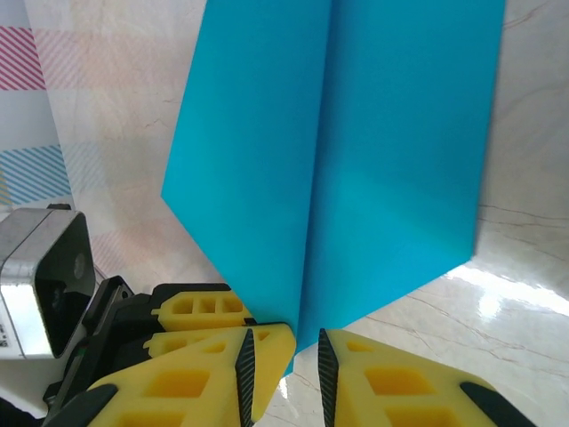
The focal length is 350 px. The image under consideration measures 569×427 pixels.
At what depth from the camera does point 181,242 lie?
0.281m

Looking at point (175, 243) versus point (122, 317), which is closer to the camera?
point (122, 317)

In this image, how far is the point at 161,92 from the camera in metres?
0.241

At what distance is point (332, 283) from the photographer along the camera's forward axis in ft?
0.521

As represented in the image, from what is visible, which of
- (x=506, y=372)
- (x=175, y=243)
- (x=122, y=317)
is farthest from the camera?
(x=175, y=243)

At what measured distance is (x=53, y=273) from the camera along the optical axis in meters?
0.123

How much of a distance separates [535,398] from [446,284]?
0.042m

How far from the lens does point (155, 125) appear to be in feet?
0.859

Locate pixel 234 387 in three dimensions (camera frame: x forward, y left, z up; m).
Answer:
(0.066, 0.009, -0.033)

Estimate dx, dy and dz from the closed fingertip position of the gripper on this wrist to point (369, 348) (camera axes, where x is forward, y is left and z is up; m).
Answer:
(-0.017, -0.018, 0.006)

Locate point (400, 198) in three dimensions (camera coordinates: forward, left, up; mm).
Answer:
(122, -42, 6)

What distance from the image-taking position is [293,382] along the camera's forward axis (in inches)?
8.28

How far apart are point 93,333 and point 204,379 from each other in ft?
0.418

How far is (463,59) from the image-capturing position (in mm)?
97

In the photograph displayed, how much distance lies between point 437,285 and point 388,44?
0.272ft

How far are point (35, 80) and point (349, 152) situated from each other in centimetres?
59.0

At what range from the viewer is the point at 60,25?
1.227 feet

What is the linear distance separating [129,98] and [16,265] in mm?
212

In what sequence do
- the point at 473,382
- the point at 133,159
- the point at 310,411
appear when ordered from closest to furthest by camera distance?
1. the point at 473,382
2. the point at 310,411
3. the point at 133,159

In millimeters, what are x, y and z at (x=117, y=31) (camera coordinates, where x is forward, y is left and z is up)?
(269, 126, 142)

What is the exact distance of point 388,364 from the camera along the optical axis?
70mm

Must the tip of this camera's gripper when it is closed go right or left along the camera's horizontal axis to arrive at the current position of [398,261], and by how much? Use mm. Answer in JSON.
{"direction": "right", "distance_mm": 43}

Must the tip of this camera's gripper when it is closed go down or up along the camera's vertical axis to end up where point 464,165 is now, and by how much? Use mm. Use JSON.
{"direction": "up", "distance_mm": 50}

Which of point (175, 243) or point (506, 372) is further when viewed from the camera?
point (175, 243)

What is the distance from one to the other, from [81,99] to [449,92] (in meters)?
0.405

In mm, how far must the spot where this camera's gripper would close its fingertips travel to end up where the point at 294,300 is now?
60

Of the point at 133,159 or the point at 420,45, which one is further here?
the point at 133,159
